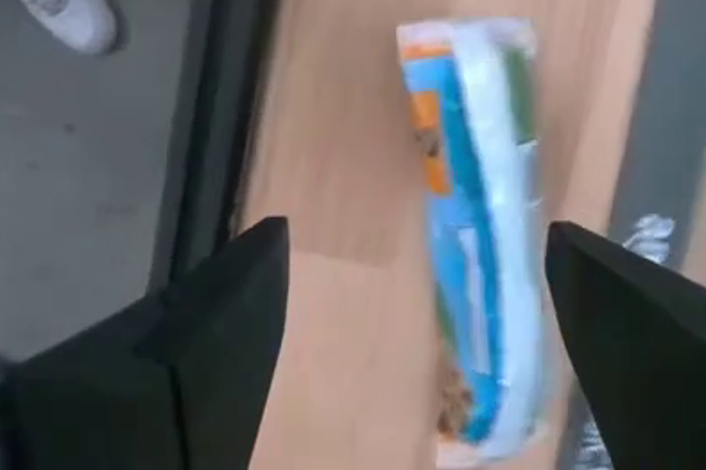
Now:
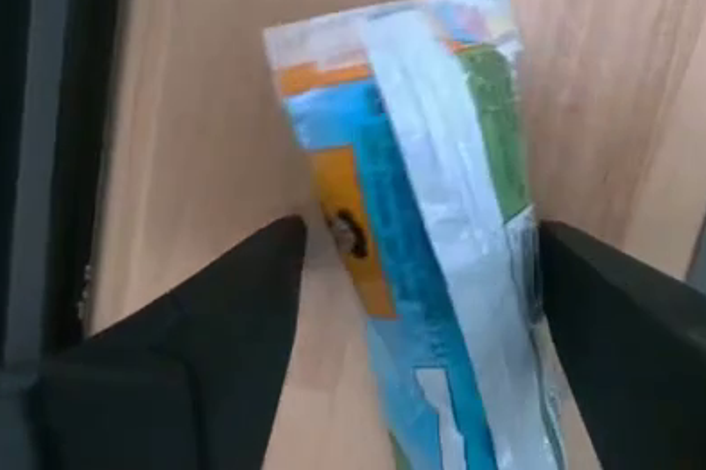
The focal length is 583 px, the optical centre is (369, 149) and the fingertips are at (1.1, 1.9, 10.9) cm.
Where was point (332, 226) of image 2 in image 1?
[420, 139]
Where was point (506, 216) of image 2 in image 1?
[519, 140]
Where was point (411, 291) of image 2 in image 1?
[460, 180]
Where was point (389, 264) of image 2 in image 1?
[449, 162]
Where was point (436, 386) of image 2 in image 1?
[469, 240]
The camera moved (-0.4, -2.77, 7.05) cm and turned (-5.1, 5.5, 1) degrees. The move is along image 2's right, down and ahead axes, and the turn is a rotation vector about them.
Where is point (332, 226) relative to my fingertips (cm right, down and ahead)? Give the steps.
In image 1: (420, 139)
Lens distortion: small
Without the rotation = (420, 139) rotated by (5.1, -5.5, -1) degrees = (363, 87)
Shift in y = 87 - 226 = -139 px
Pixels from centre = 87 - 149 = -62 px
Depth = (focal length × move down - pixels from centre × move ahead) / shift = (583 × (-2.77) - (-62) × 7.05) / (-139) = (-1614.91 - (-437.1)) / (-139) = -1177.81 / (-139) = 8.5 cm
Right of the camera = (x - centre x) × depth / focal length = (332 - 369) × 8.5 / 583 = -0.5 cm
Down from the camera = (y - centre y) × depth / focal length = (226 - 149) × 8.5 / 583 = 1.1 cm
From the fingertips = (right, down, depth) - fingertips = (-0.5, 1.1, 8.5) - (1.1, 1.9, 10.9) = (-1.6, -0.8, -2.4) cm
Between the fingers? maybe
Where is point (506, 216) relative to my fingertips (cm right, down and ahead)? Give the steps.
In image 1: (519, 140)
Lens distortion: small
Without the rotation = (519, 140) rotated by (5.1, -5.5, -1) degrees = (461, 86)
Shift in y = 86 - 216 = -130 px
Pixels from centre = 86 - 149 = -63 px
Depth = (focal length × move down - pixels from centre × move ahead) / shift = (583 × (-2.77) - (-63) × 7.05) / (-130) = (-1614.91 - (-444.15)) / (-130) = -1170.76 / (-130) = 9.0 cm
Right of the camera = (x - centre x) × depth / focal length = (506 - 369) × 9.0 / 583 = 2.1 cm
Down from the camera = (y - centre y) × depth / focal length = (216 - 149) × 9.0 / 583 = 1.0 cm
From the fingertips = (right, down, depth) - fingertips = (2.1, 1.0, 9.0) - (1.1, 1.9, 10.9) = (1.0, -0.9, -1.9) cm
Between the fingers? maybe
